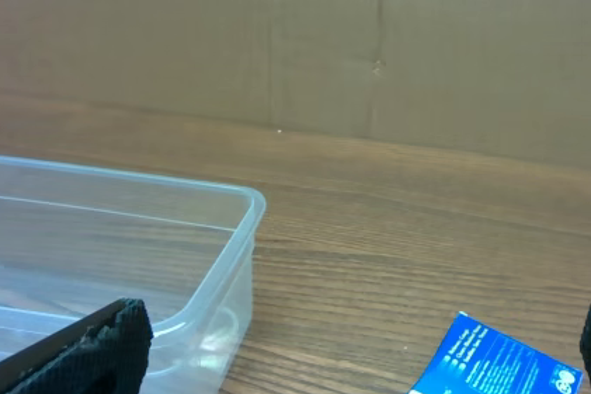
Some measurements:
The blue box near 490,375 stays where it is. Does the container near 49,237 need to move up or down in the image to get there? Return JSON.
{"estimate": "down"}
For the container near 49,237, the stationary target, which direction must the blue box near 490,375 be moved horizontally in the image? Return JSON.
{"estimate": "left"}
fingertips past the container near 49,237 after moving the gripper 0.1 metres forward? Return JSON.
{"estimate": false}
